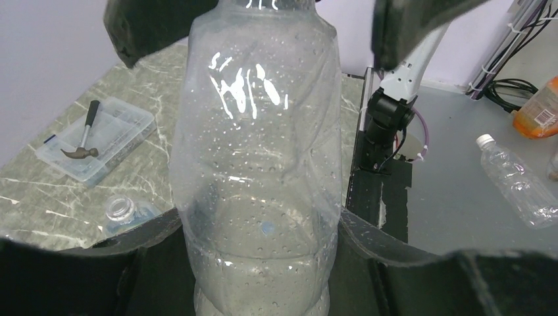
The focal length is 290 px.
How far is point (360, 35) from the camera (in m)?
0.784
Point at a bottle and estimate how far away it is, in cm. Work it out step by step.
Location: (524, 190)
Opposite edges: (501, 192), (530, 169)
Apparent size = sqrt((530 - 501)^2 + (192 - 169)^2) = 37 px
Real size: about 7.0 cm
Depth = focal length * real size / apparent size = 290 * 7.0 / 37 = 54.9 cm
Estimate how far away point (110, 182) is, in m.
0.573
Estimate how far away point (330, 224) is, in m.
0.098
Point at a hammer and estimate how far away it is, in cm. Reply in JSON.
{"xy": [82, 153], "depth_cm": 54.3}
